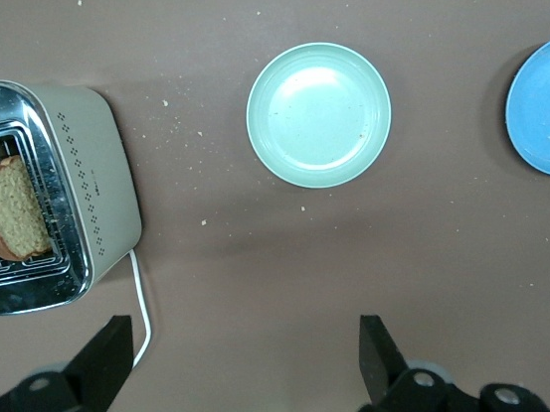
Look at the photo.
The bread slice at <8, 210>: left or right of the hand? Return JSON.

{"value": "left"}

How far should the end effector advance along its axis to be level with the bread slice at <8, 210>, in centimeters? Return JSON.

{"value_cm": 21.8}

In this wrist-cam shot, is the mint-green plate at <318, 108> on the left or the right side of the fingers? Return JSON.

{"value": "right"}

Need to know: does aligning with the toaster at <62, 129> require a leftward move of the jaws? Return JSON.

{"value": true}

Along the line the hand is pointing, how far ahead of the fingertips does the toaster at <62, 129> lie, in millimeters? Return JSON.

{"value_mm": 253}

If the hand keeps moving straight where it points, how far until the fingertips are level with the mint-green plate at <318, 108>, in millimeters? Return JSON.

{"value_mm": 393}

